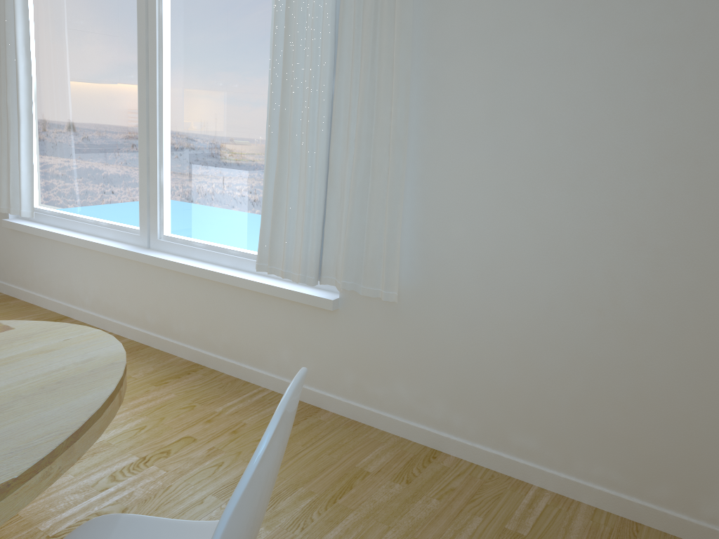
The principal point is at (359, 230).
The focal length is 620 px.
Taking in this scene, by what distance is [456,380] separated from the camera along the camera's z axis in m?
2.50

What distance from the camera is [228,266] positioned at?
321cm

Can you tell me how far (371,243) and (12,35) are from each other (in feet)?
9.22

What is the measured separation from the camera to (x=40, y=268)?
13.4ft

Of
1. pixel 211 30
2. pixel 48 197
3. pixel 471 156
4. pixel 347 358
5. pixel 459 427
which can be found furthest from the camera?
pixel 48 197

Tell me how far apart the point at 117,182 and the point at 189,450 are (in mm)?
1834

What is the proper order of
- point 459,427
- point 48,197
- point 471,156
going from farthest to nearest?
point 48,197
point 459,427
point 471,156

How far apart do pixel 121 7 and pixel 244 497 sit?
3.25m

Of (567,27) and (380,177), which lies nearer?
(567,27)

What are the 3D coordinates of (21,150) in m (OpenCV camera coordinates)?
(-2.11, -0.50, 3.87)

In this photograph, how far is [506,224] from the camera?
2303 millimetres

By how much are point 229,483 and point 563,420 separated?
1241 mm

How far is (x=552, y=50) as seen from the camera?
2.14 metres

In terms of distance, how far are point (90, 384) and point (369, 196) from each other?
140 cm

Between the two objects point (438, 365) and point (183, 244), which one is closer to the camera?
point (438, 365)

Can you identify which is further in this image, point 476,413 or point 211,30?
point 211,30

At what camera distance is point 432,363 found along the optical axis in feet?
8.36

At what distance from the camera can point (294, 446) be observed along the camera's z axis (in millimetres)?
2549

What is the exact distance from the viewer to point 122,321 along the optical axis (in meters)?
3.66

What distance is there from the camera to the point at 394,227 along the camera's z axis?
2476 mm

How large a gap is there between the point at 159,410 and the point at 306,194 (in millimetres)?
1183

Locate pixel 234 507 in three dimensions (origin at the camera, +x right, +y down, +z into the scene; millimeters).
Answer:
(-179, 398, 891)

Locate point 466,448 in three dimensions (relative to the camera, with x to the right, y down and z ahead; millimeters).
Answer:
(431, 879, 2499)
